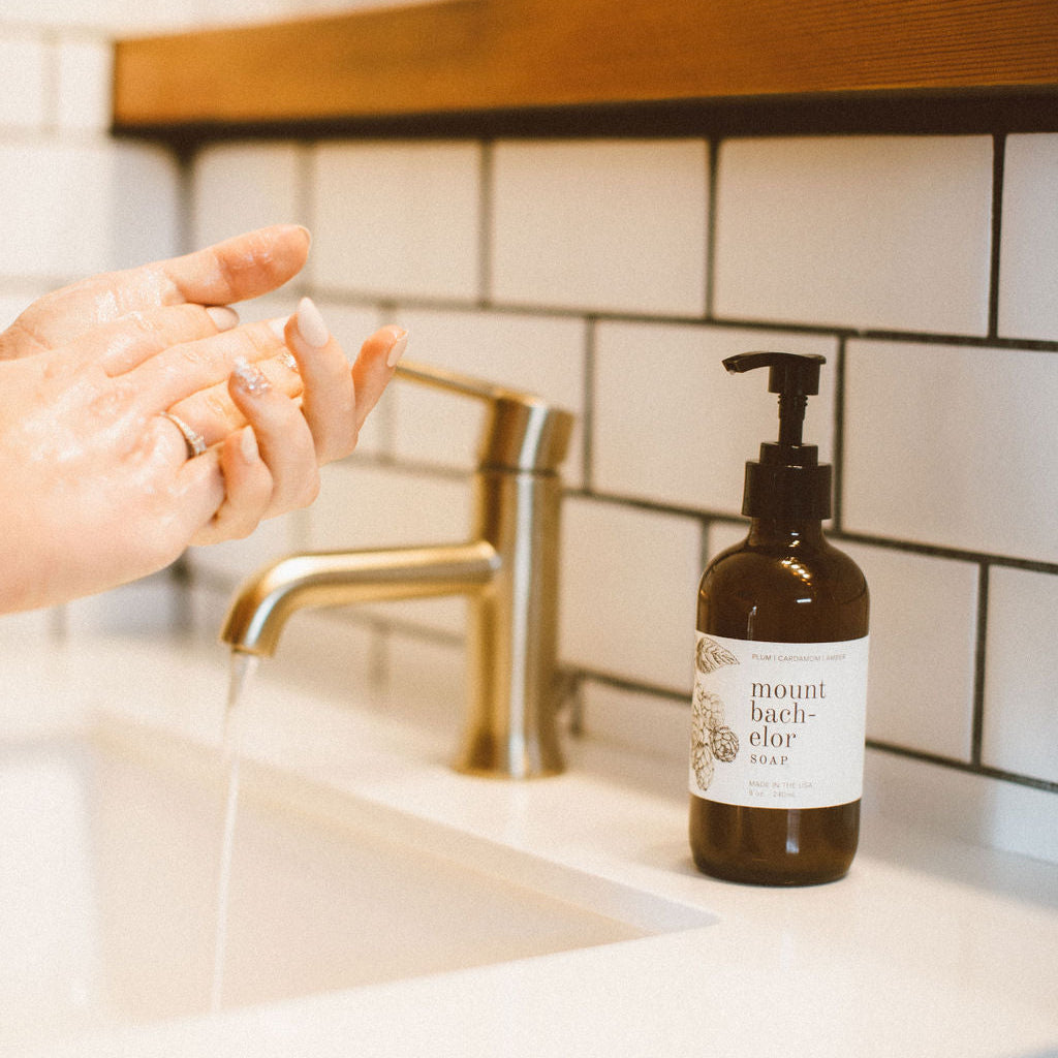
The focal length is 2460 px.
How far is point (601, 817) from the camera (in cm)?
97.1
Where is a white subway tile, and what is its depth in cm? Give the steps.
Position in the image: (856, 230)
Endpoints: (716, 228), (989, 235)
Span in the image = sqrt((989 - 716)^2 + (235 - 228)^2) = 273 px
Physical span: about 10.5 cm
Distance = focal length * physical span / span in the image = 2460 * 10.5 / 273 = 94.6 cm
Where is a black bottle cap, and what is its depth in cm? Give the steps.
Position in the image: (787, 456)
Endpoints: (781, 352), (791, 520)
Span in the image = sqrt((791 - 781)^2 + (520 - 352)^2) = 168 px
Physical span: about 5.9 cm
Distance = focal length * physical span / span in the image = 2460 * 5.9 / 168 = 86.4 cm
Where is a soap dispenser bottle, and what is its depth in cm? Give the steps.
Position in the image: (779, 670)
Endpoints: (775, 881), (791, 356)
Span in the image = sqrt((791 - 775)^2 + (881 - 356)^2) = 525 px
Physical span: about 18.4 cm
Distance = focal length * physical span / span in the image = 2460 * 18.4 / 525 = 86.2 cm
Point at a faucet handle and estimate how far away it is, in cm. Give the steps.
Position in the image: (507, 421)
Endpoints: (401, 361), (564, 456)
Span in the image = sqrt((564 - 401)^2 + (456 - 361)^2) = 189 px
Physical span: about 7.7 cm
Distance = focal length * physical span / span in the image = 2460 * 7.7 / 189 = 100.2 cm
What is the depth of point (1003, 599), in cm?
91.1
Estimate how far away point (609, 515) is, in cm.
107.7
